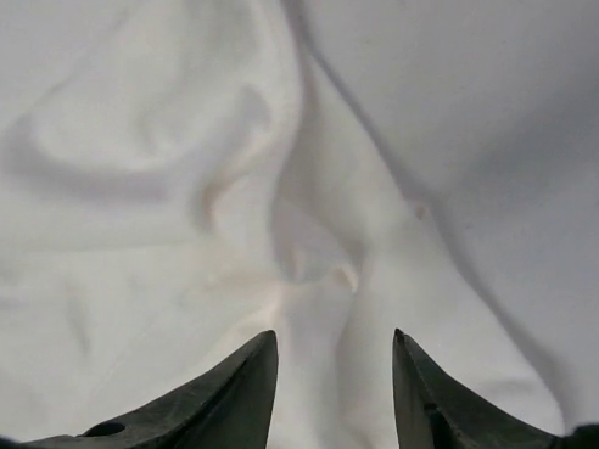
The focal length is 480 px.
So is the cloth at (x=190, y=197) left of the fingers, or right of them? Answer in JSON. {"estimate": "left"}
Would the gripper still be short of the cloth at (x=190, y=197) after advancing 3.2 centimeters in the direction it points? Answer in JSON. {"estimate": true}
